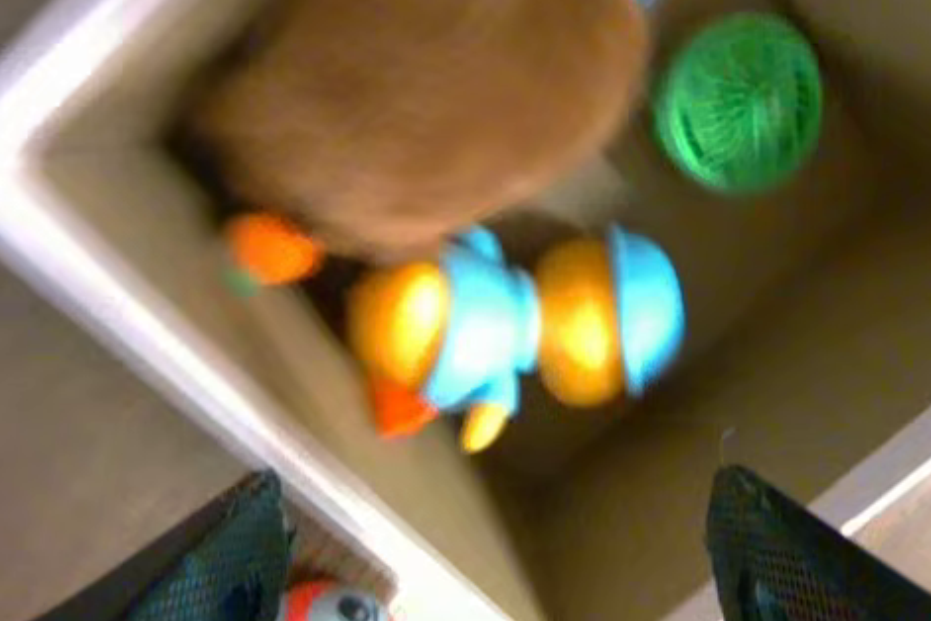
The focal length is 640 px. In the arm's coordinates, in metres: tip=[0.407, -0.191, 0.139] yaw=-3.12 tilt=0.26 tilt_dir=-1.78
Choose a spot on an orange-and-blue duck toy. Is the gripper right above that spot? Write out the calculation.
Orange-and-blue duck toy: pixel (459, 323)
Going straight down, the gripper lands at: (482, 326)
Gap right in the picture ≈ -0.006 m
Gap up in the picture ≈ 0.001 m
Picture right, in the arm's axes = (cos(yaw), sin(yaw)) = (cos(-3.12), sin(-3.12)) = (-1.000, -0.022)
Picture up, in the arm's axes = (-sin(yaw), cos(yaw)) = (0.022, -1.000)
Move = gap right × picture right + gap up × picture up = -0.006 × (-1.000, -0.022) + 0.001 × (0.022, -1.000) = (0.006, -0.001) m
Target = tip + move = (0.407, -0.191) + (0.006, -0.001) = (0.413, -0.192) m
Distance to move = √(0.006² + (-0.001)²) = 0.006 m
Lined up (within 0.02 m)? 0.006 < 0.02, so yes
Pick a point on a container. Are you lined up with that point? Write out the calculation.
Container: pixel (894, 283)
Going straight down, the gripper lands at: (482, 326)
Gap right in the picture ≈ 0.130 m
Gap up in the picture ≈ 0.010 m
Picture right, in the arm's axes = (cos(yaw), sin(yaw)) = (cos(-3.12), sin(-3.12)) = (-1.000, -0.022)
Picture up, in the arm's axes = (-sin(yaw), cos(yaw)) = (0.022, -1.000)
Move = gap right × picture right + gap up × picture up = 0.130 × (-1.000, -0.022) + 0.010 × (0.022, -1.000) = (-0.130, -0.013) m
Target = tip + move = (0.407, -0.191) + (-0.130, -0.013) = (0.277, -0.204) m
Distance to move = √((-0.130)² + (-0.013)²) = 0.131 m
Lined up (within 0.02 m)? 0.131 ≥ 0.02, so no
